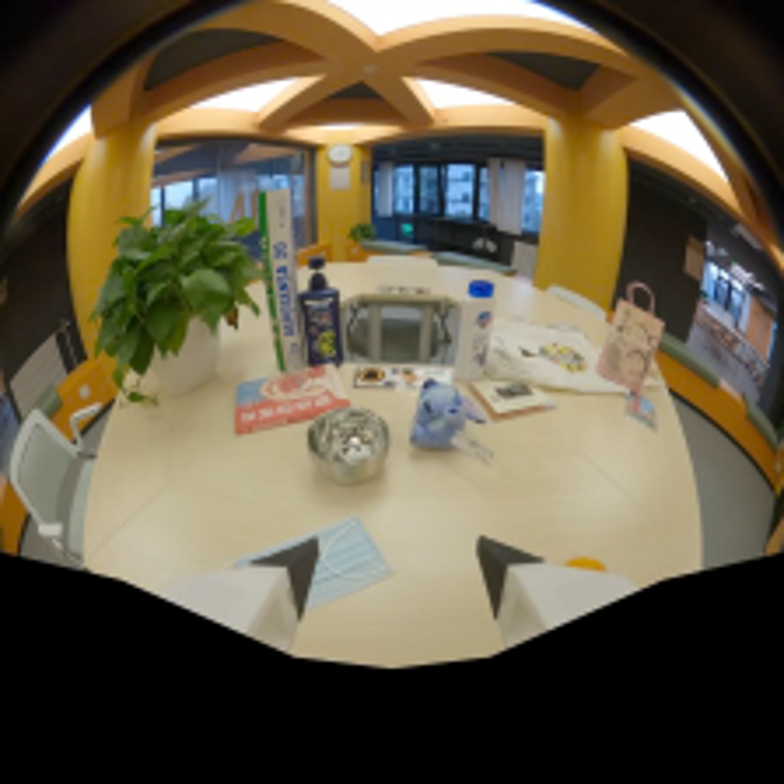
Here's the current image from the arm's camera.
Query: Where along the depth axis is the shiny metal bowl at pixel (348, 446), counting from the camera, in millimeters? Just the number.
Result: 421
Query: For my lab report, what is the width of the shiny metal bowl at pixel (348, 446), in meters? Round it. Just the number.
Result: 0.11
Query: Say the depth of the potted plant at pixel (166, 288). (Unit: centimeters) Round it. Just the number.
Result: 36
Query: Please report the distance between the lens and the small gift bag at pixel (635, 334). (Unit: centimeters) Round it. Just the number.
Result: 58
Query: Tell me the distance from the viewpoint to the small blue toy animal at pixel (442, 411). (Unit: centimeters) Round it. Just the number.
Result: 42
